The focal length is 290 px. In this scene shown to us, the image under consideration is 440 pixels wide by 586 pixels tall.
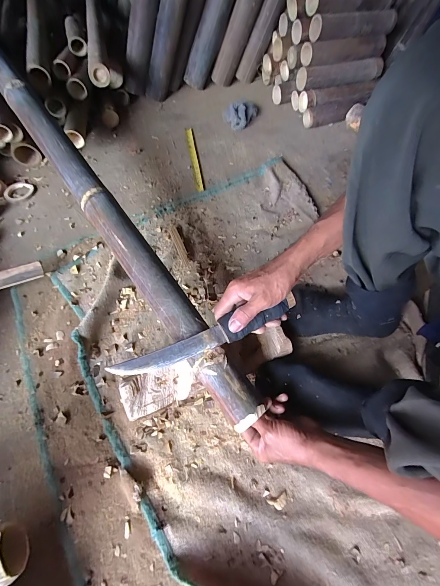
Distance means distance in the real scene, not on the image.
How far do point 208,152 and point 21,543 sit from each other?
0.919 meters

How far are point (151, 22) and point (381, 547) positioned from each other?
137.4 cm

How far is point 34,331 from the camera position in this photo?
601 mm

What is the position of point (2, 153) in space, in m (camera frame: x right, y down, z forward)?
(-0.646, -0.415, 0.872)

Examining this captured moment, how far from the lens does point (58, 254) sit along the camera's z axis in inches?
27.27

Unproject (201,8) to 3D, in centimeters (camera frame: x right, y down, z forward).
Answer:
(-5.6, -85.1, 87.9)

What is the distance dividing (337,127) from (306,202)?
1.163 feet

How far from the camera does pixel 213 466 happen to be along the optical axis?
476mm

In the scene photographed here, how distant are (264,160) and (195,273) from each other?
43.6 centimetres

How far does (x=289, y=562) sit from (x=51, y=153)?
81.9 centimetres

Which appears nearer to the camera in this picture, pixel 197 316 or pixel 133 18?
pixel 197 316

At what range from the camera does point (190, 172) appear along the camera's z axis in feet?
2.781

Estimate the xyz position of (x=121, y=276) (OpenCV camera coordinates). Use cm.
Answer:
(-21.4, -3.5, 64.1)

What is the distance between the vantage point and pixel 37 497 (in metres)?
0.460

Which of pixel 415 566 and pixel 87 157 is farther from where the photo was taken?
pixel 87 157

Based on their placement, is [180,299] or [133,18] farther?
[133,18]

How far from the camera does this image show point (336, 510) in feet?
1.446

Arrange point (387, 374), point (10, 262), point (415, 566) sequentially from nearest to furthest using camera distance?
1. point (415, 566)
2. point (387, 374)
3. point (10, 262)

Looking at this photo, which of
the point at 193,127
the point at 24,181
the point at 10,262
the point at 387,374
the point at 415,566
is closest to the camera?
the point at 415,566

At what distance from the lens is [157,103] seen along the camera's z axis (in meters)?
1.009

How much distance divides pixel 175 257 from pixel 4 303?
0.386 meters

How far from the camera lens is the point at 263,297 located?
1.371 ft

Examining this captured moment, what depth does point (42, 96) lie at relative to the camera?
78.2 centimetres
